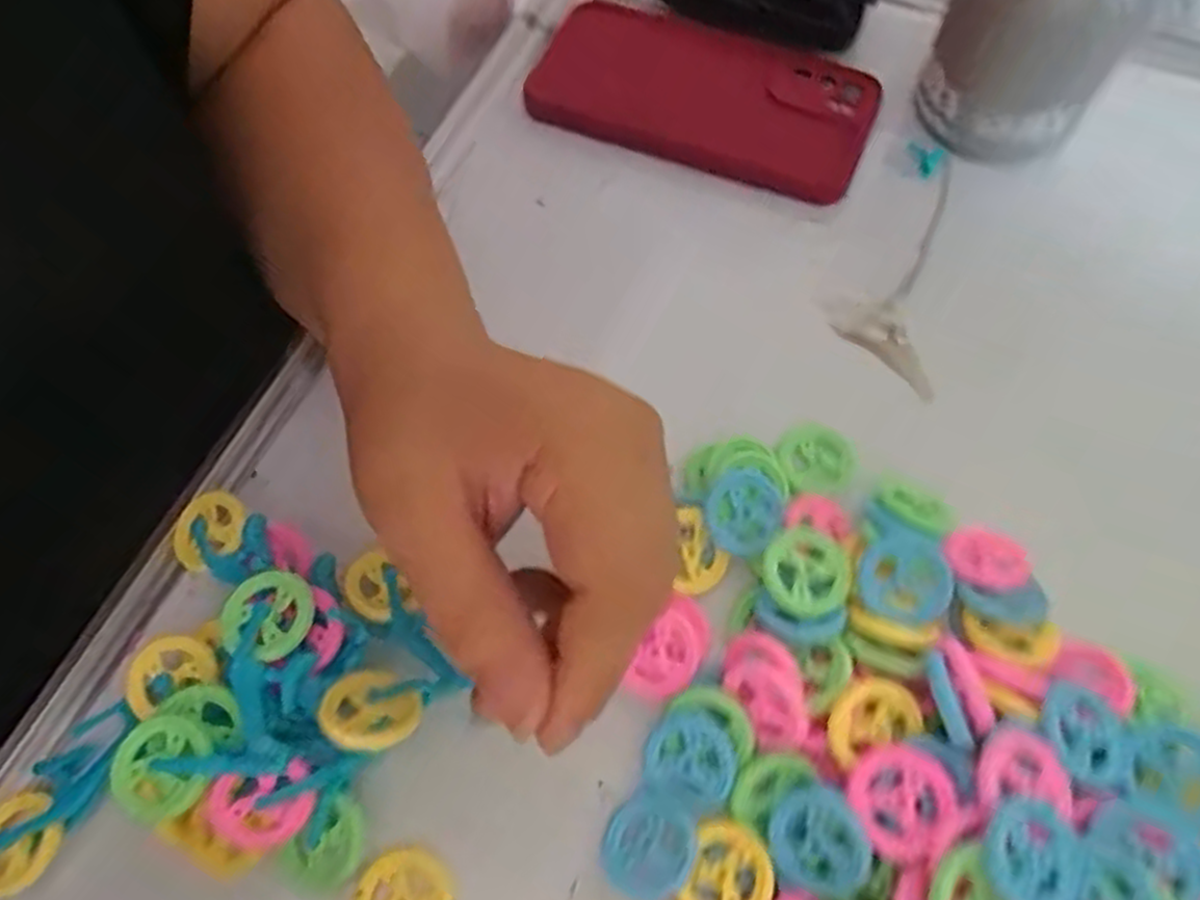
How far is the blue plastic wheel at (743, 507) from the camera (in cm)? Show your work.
Edges: (745, 466), (745, 558)
Physical size ≈ 3.3 cm
Size in the image = 558 - 466 = 92 px
Focal length ≈ 800 px
Depth = focal length × physical size / size in the image = 800 × 3.3 / 92 = 28.7 cm
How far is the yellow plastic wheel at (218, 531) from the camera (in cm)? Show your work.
Edges: (202, 493), (201, 570)
Physical size ≈ 2.8 cm
Size in the image = √((202 - 201)² + (570 - 493)²) = 77 px
Depth = focal length × physical size / size in the image = 800 × 2.8 / 77 = 29.1 cm
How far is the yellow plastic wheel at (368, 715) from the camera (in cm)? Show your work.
Edges: (316, 713), (422, 713)
Physical size ≈ 3.3 cm
Size in the image = 422 - 316 = 106 px
Depth = focal length × physical size / size in the image = 800 × 3.3 / 106 = 24.9 cm
